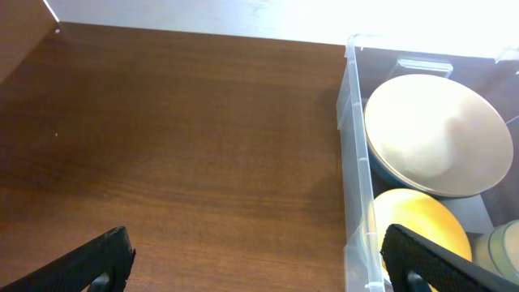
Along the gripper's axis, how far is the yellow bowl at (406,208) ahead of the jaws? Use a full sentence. To be level with the yellow bowl at (406,208), the gripper must still advance 20.0 centimetres.
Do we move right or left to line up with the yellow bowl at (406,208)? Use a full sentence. From the hand's current position, the yellow bowl at (406,208) is to the right.
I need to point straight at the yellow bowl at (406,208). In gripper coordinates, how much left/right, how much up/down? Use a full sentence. Aligning the claw with the yellow bowl at (406,208) in the end effector's frame takes 19.0 centimetres to the right and 14.9 centimetres down.
